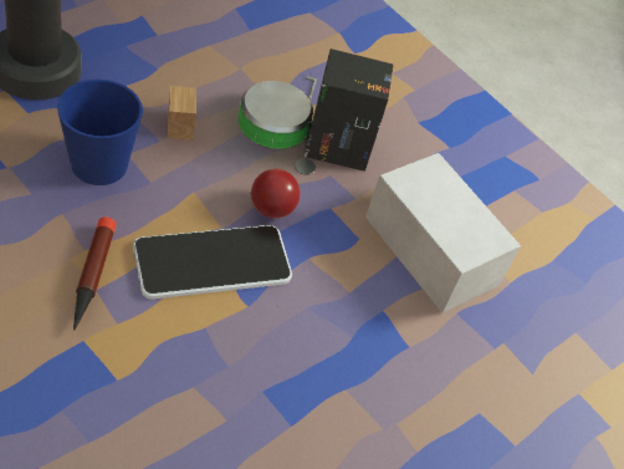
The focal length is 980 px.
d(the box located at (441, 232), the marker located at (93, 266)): 35.1 centimeters
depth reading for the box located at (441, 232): 100.9 centimeters
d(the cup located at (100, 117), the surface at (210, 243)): 18.7 centimeters
